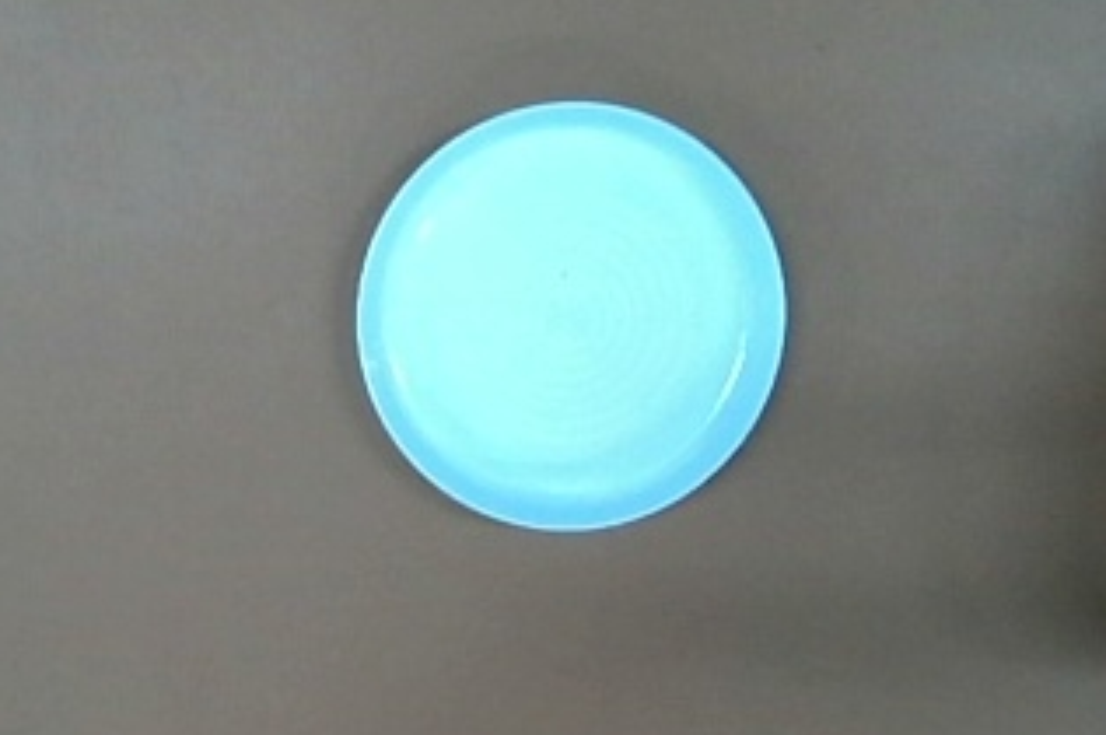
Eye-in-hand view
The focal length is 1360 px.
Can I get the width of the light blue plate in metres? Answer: 0.186
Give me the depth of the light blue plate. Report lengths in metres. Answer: 0.604
